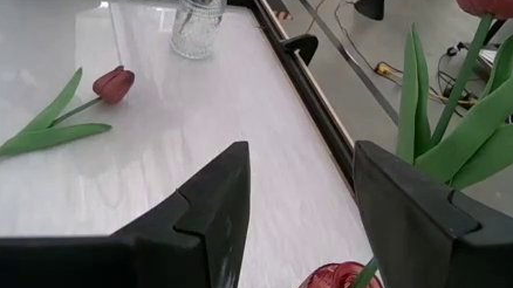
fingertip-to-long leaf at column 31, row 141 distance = 35.2 centimetres
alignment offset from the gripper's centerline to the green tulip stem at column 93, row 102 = 21.0 centimetres left and 10.4 centimetres down
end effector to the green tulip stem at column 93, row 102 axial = 30.3 centimetres
